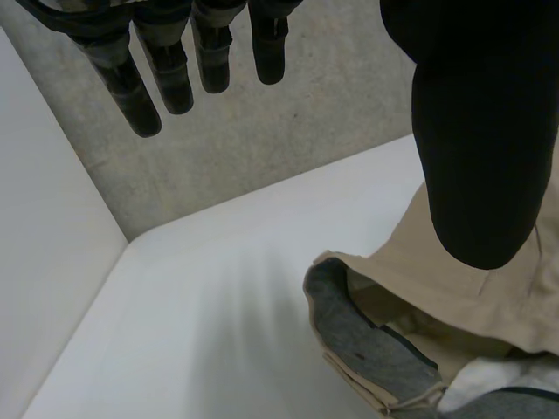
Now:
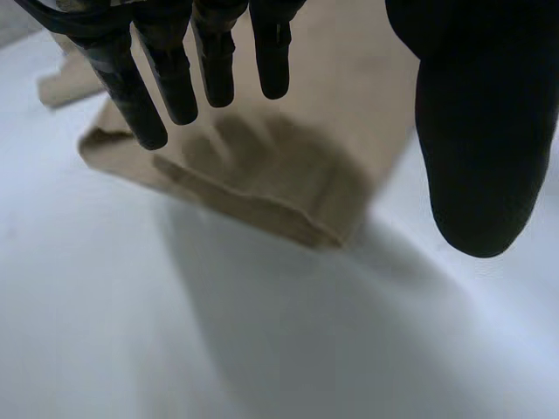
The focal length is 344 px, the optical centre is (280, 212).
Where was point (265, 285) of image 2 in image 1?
out of view
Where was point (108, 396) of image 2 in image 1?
out of view
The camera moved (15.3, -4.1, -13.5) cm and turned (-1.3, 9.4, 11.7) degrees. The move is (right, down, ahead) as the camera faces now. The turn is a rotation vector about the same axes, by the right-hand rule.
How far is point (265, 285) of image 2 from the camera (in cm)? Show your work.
In image 1: out of view, so can't triangulate
Depth by eye ≈ 32.8 cm
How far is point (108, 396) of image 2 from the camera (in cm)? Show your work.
In image 1: out of view, so can't triangulate
Depth by eye ≈ 29.0 cm
